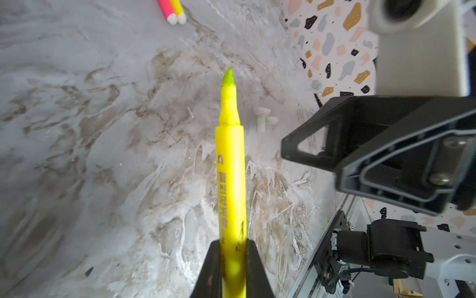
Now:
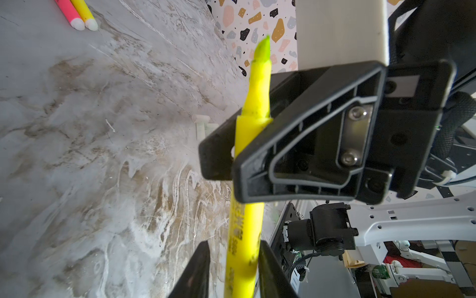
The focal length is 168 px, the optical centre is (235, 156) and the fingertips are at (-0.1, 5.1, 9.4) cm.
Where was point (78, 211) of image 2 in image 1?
[167, 182]
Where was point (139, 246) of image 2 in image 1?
[206, 222]
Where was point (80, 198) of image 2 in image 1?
[168, 172]
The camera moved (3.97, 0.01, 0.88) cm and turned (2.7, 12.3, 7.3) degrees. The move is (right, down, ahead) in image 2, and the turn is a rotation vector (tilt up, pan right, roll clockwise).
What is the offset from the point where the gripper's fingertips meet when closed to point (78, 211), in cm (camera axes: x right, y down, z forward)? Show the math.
Match in image 1: (167, 182)
Lens distortion: small
With the camera's turn undone = (167, 182) rotated by (-2.7, -12.3, -7.3) degrees = (124, 206)
Parallax in x = 124 − 78 = 46 px
Pixels from centre = 124 − 235 = -111 px
Depth = (focal length × move right − pixels from centre × move ahead) ÷ parallax = (168 × 3.97 − (-111) × 0.88) ÷ 46 = (666.96 − (-97.68)) ÷ 46 = 764.64 ÷ 46 = 16.6 cm
Right of the camera ≈ -15.6 cm
Down from the camera ≈ 5.0 cm
From the fingertips = (right, down, depth) − fingertips = (-15.6, 5.0, 16.6) − (-0.1, 5.1, 9.4) = (-15.5, -0.1, 7.2) cm
Between the fingers? no
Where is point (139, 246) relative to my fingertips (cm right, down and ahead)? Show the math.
Match in image 1: (206, 222)
Lens distortion: small
With the camera's turn undone = (206, 222) rotated by (-2.7, -12.3, -7.3) degrees = (176, 241)
Parallax in x = 176 − 139 = 37 px
Pixels from centre = 176 − 235 = -59 px
Depth = (focal length × move right − pixels from centre × move ahead) ÷ parallax = (168 × 3.97 − (-59) × 0.88) ÷ 37 = (666.96 − (-51.92)) ÷ 37 = 718.88 ÷ 37 = 19.4 cm
Right of the camera ≈ -11.2 cm
Down from the camera ≈ 9.7 cm
From the fingertips = (right, down, depth) − fingertips = (-11.2, 9.7, 19.4) − (-0.1, 5.1, 9.4) = (-11.1, 4.6, 10.0) cm
Between the fingers? no
